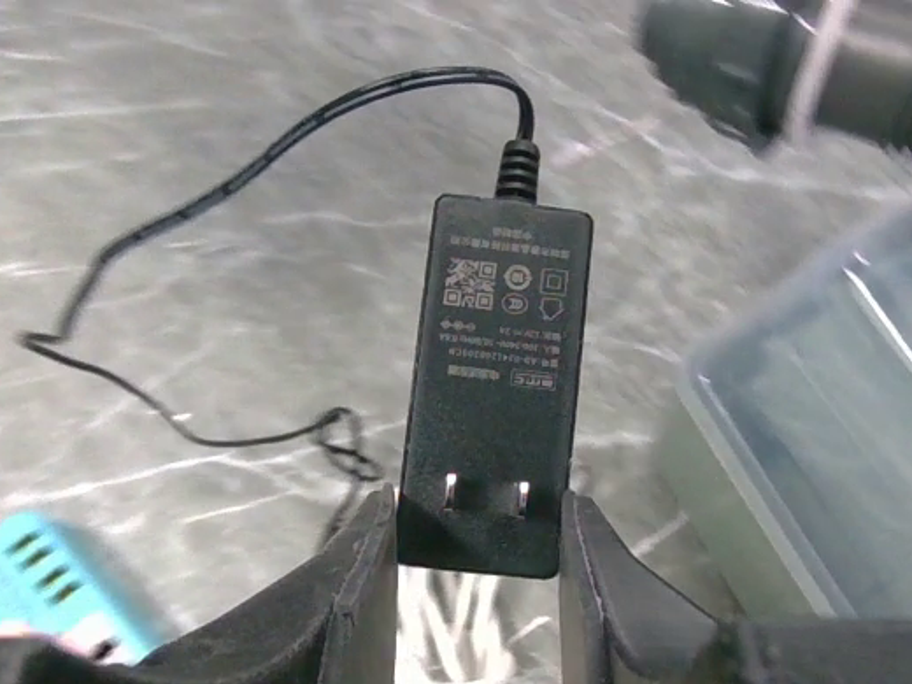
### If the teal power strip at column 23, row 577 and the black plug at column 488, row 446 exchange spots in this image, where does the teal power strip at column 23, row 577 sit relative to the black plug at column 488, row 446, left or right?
right

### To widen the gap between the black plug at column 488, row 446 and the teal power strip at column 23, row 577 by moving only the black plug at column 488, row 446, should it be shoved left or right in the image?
right

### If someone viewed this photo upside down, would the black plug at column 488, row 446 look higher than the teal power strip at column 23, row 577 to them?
no

